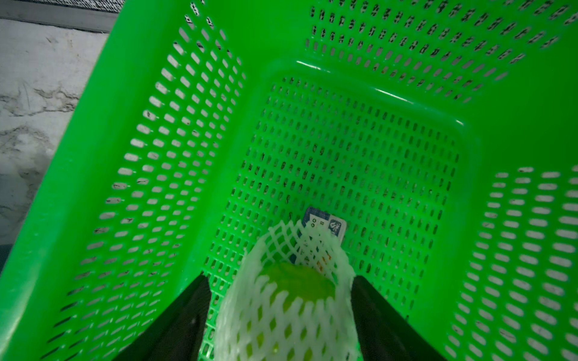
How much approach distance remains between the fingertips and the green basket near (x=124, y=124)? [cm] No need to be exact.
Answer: around 3 centimeters
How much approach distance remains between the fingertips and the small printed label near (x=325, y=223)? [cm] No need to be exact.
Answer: around 7 centimeters
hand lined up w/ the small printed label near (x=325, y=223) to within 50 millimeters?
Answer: yep
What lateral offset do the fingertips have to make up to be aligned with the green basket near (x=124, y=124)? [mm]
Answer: left 72 millimeters
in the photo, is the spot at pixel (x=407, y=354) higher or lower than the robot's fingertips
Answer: lower
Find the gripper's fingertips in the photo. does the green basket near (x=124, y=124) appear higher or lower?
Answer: higher
